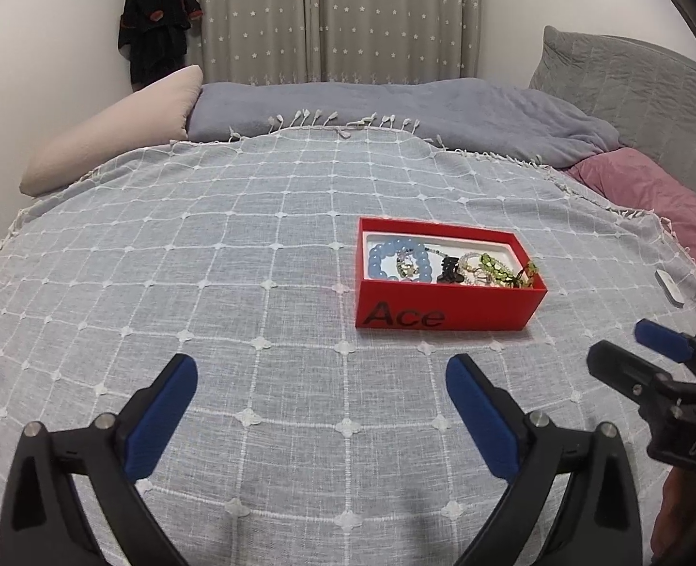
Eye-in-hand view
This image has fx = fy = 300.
larger camera distance the spot at pixel (318, 154) or the spot at pixel (268, 284): The spot at pixel (318, 154)
the spot at pixel (558, 204) distance to camera: 43.8 centimetres
the spot at pixel (247, 158) observed depth: 56.1 centimetres
lens-to-spot at pixel (173, 279) distance: 29.1 centimetres
sensor-to-spot at pixel (240, 282) distance: 29.5 centimetres
camera-to-spot at pixel (327, 57) distance: 167.2 centimetres
